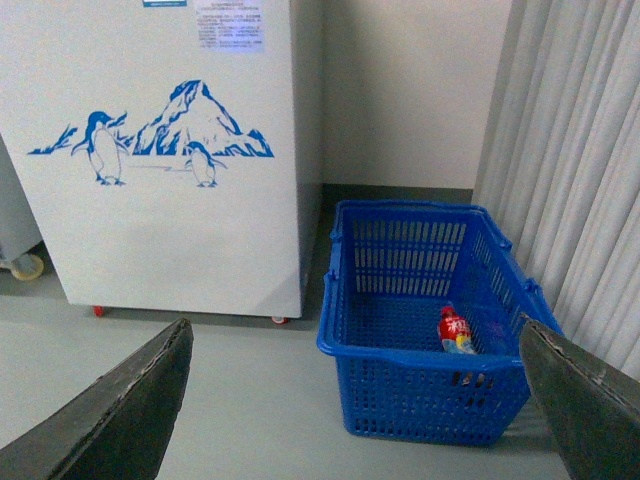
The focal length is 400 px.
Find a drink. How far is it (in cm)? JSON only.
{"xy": [457, 331], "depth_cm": 76.8}
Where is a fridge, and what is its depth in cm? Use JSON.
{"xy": [160, 170], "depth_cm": 68.1}
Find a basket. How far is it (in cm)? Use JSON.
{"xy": [420, 400], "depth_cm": 59.1}
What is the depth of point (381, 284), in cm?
93.3
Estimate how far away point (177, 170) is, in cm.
67.9
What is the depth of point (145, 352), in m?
0.084
